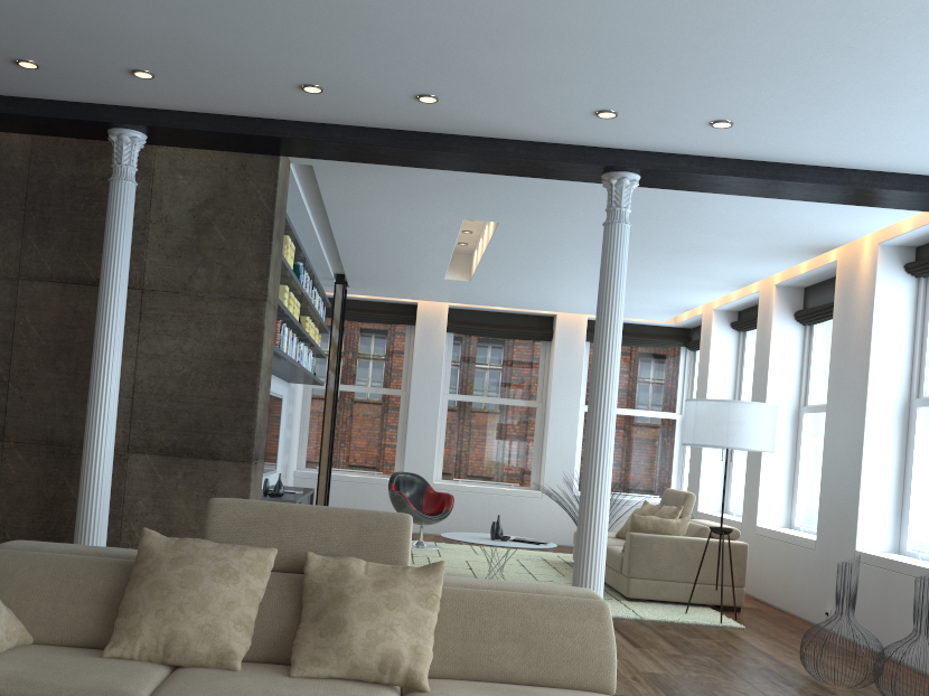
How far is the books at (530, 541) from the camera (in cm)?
869.7
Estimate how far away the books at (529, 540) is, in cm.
871.8
